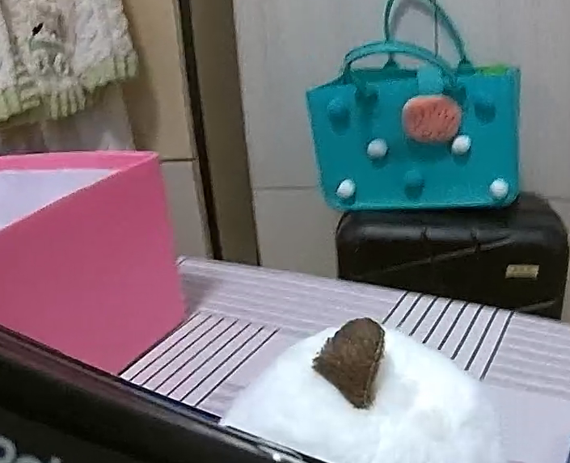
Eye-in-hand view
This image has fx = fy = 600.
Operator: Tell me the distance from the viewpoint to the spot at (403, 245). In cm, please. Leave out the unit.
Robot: 86.3
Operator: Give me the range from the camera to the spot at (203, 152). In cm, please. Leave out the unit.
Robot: 91.7
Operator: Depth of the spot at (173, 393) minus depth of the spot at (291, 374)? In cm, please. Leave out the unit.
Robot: 17.8
